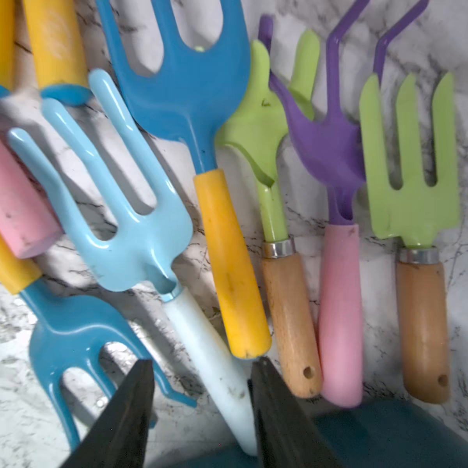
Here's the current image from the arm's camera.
(1) How far should the end effector advance along its axis to be level with the darker blue rake at (76, 344)? Give it in cm.
Solution: 4.6 cm
(2) Of the purple rake at (327, 154) and the yellow-handled blue fork at (226, 251), which do my fingertips lie closer to?
Solution: the yellow-handled blue fork
(3) displacement to the pale blue rake at (137, 243), fingertip origin, gripper axes
Give it in cm.
Solution: 3.9 cm left / 1.2 cm up / 6.9 cm forward
(4) What planar nudge makes the fingers point straight at the green fork at (413, 182)? Give it in cm.
Solution: 12.8 cm right / 3.9 cm up
(5) Relative to the TCP, is the darker blue rake at (76, 344) off to the right? Reply YES or NO.
Solution: NO
(6) Give the depth of the green fork at (413, 182) relative to the camera. Give it in cm.
Solution: 16.1 cm
